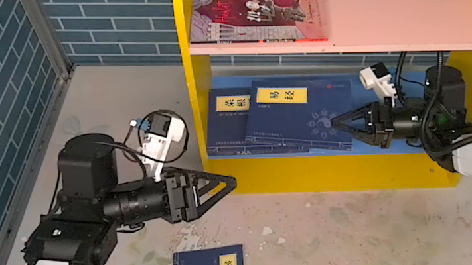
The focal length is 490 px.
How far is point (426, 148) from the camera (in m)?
0.774
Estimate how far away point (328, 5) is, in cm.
76.2
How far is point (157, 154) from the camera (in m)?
0.671
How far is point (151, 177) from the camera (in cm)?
65.5
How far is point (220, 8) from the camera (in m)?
0.741
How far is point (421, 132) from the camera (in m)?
0.794
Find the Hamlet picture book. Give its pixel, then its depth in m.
(240, 10), 0.738 m
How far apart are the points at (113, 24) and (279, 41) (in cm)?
65.2
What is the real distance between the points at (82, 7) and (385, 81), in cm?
73.6
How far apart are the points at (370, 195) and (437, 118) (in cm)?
27.7
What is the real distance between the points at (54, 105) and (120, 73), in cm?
18.2
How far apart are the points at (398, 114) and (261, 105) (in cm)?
24.3
